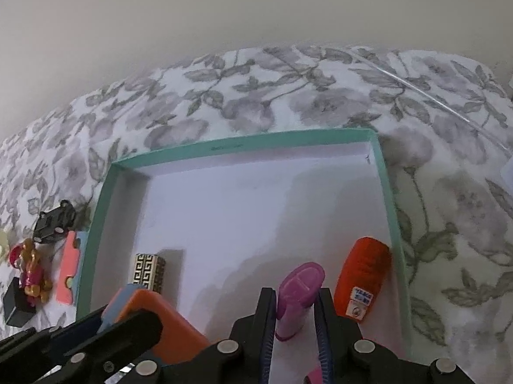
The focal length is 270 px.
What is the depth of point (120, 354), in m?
0.085
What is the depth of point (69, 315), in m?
0.178
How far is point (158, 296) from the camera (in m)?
0.120
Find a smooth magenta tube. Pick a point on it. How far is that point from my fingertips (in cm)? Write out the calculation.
Where the fingertips would meet: at (293, 299), depth ≈ 12.9 cm
Smooth magenta tube: at (298, 295), depth ≈ 11.2 cm
Ahead = object depth - fingertip depth = 11.2 - 12.9 = -1.7 cm
Right of the fingertips ≈ 0.2 cm
Down from the fingertips ≈ -0.7 cm
Distance = √(ahead² + right² + down²) = √((-1.7)² + 0.2² + (-0.7)²) = 1.8 cm
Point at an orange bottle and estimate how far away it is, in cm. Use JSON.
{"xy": [363, 278], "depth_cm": 15.1}
